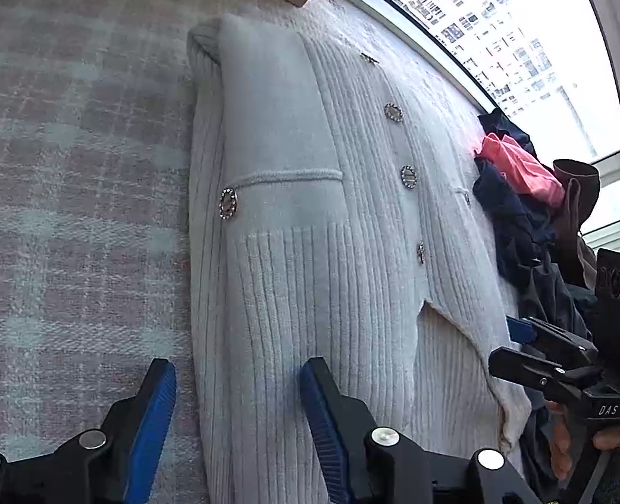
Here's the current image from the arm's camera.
point (246, 410) camera range - 109 mm.
point (28, 254) vs point (42, 19) nearer camera - Point (28, 254).
the white ribbed cardigan located at (304, 237) to point (11, 359) depth separation - 48 mm.
more distant: point (244, 377) or point (175, 173) - Point (175, 173).
true distance the white ribbed cardigan located at (304, 237) to point (28, 254) - 96 mm.
point (212, 55) depth (from camera) - 147 mm.
